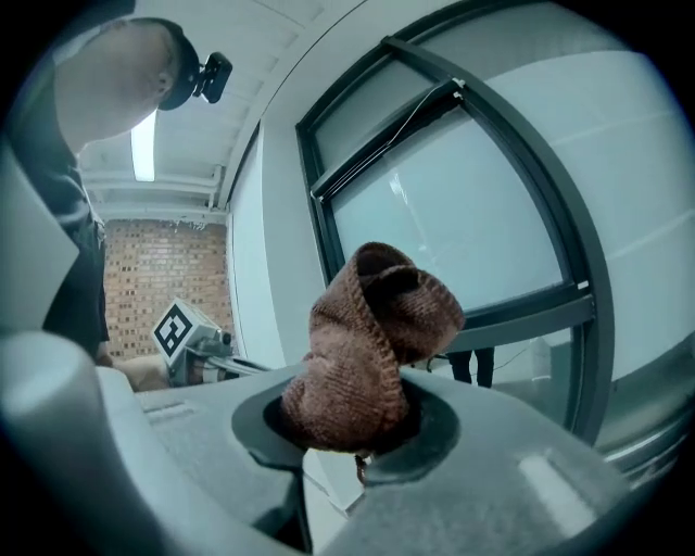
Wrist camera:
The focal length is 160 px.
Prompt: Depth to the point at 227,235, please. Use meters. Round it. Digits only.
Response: 1.55

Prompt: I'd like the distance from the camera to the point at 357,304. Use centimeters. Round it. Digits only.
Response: 6

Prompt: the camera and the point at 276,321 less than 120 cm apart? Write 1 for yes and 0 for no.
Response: 1

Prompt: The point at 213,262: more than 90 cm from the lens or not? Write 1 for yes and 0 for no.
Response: 1

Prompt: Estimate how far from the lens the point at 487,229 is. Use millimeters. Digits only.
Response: 427

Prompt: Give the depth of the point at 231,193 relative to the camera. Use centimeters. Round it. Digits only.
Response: 158

